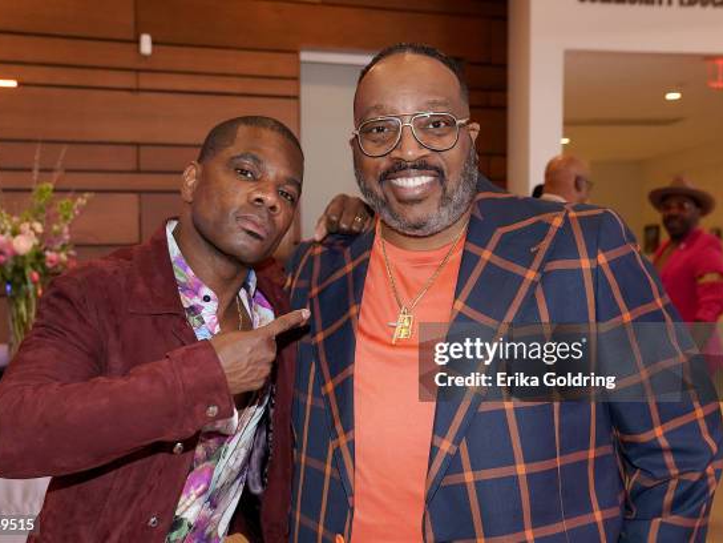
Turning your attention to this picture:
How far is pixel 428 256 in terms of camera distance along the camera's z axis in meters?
1.54

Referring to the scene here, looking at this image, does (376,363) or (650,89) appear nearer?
(376,363)

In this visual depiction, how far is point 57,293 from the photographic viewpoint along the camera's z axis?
1.24 m

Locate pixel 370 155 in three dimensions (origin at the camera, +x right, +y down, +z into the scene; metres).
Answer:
(0.02, -0.25, 1.47)

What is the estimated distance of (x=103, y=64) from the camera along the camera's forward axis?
464 centimetres

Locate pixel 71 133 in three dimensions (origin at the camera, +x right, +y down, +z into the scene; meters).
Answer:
(-1.95, -0.92, 4.60)

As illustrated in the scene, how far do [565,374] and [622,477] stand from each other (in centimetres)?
24

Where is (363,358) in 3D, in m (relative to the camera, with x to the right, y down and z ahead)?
(0.00, 0.18, 1.44)

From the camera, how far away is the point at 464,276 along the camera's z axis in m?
1.40

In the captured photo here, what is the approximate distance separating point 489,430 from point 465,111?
26.9 inches

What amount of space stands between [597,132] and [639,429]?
9.83m

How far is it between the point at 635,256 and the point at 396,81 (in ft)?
1.95

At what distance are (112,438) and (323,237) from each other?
32.4 inches

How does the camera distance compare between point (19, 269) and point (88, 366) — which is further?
point (19, 269)

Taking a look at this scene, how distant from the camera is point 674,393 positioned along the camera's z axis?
1285 mm

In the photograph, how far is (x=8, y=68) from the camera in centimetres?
446

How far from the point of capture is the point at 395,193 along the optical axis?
1.47 meters

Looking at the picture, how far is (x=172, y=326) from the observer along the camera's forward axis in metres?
1.32

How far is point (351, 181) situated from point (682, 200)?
90.6 inches

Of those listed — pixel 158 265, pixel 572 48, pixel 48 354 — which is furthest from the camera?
pixel 572 48

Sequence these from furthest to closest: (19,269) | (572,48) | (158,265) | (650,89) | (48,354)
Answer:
(650,89), (572,48), (19,269), (158,265), (48,354)

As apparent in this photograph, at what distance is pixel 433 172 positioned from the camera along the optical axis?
1.46m

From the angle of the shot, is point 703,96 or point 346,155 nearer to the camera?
point 346,155
